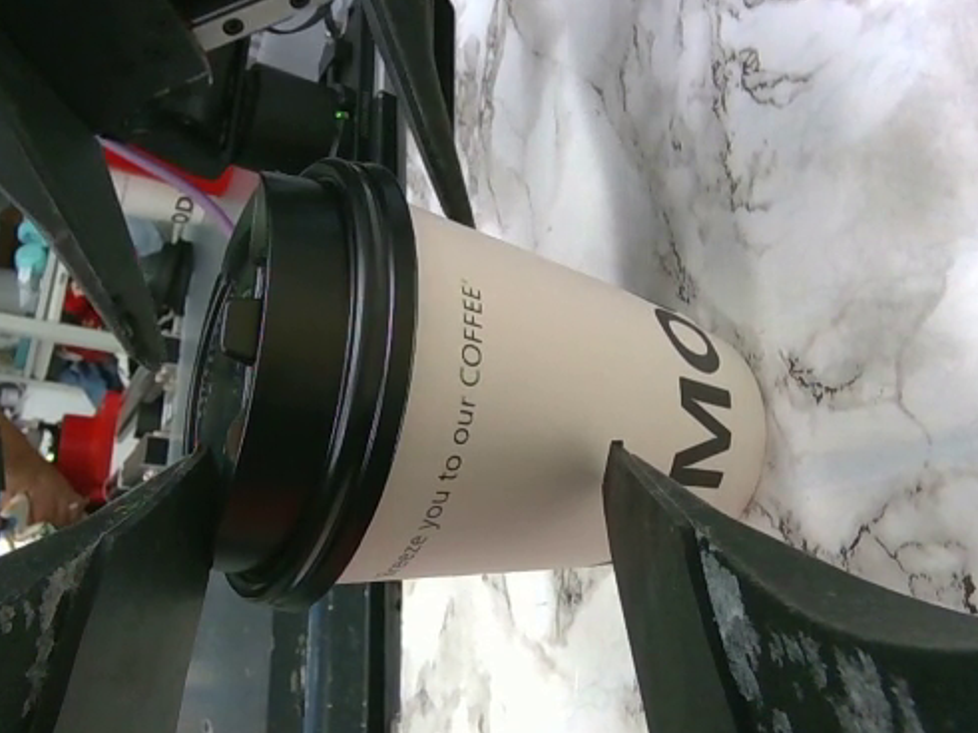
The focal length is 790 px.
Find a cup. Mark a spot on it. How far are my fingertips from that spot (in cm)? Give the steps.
Where the fingertips would meet: at (413, 474), depth ≈ 14.9 cm
Cup: at (415, 387), depth ≈ 12.6 cm
Ahead = object depth − fingertip depth = 12.6 − 14.9 = -2.3 cm
Right of the fingertips ≈ 0.1 cm
Down from the fingertips ≈ -1.7 cm
Total distance = √(ahead² + right² + down²) = √((-2.3)² + 0.1² + (-1.7)²) = 2.9 cm
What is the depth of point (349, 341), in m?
0.124
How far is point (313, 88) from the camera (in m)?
0.461
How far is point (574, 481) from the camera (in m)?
0.149
